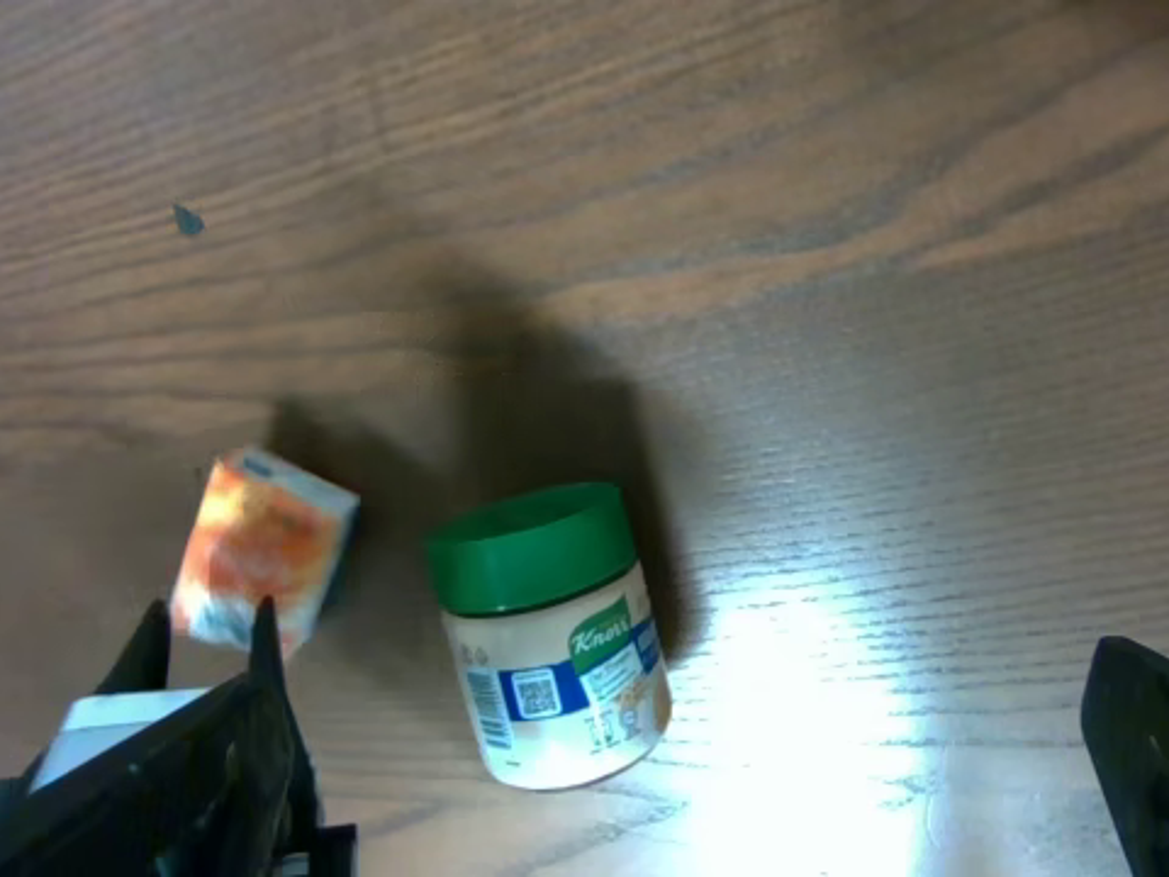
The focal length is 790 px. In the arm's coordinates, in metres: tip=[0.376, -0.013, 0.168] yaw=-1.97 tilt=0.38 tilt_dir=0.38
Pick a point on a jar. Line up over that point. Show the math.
Jar: pixel (534, 561)
Going straight down, the gripper lands at: (812, 457)
Gap right in the picture ≈ -0.074 m
Gap up in the picture ≈ -0.023 m
Picture right, in the arm's axes = (cos(yaw), sin(yaw)) = (cos(-1.97), sin(-1.97)) = (-0.389, -0.921)
Picture up, in the arm's axes = (-sin(yaw), cos(yaw)) = (0.921, -0.389)
Move = gap right × picture right + gap up × picture up = -0.074 × (-0.389, -0.921) + (-0.023) × (0.921, -0.389) = (0.008, 0.077) m
New position = tip + move = (0.376, -0.013) + (0.008, 0.077) = (0.384, 0.064) m
Distance to move = √(0.008² + 0.077²) = 0.077 m
Lined up before moving (within 0.02 m)? 0.077 ≥ 0.02, so no
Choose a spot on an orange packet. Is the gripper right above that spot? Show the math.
Orange packet: pixel (273, 520)
Going straight down, the gripper lands at: (812, 457)
Gap right in the picture ≈ -0.192 m
Gap up in the picture ≈ -0.028 m
Picture right, in the arm's axes = (cos(yaw), sin(yaw)) = (cos(-1.97), sin(-1.97)) = (-0.389, -0.921)
Picture up, in the arm's axes = (-sin(yaw), cos(yaw)) = (0.921, -0.389)
Move = gap right × picture right + gap up × picture up = -0.192 × (-0.389, -0.921) + (-0.028) × (0.921, -0.389) = (0.049, 0.188) m
New position = tip + move = (0.376, -0.013) + (0.049, 0.188) = (0.425, 0.175) m
Distance to move = √(0.049² + 0.188²) = 0.194 m
Lined up (within 0.02 m)? 0.194 ≥ 0.02, so no
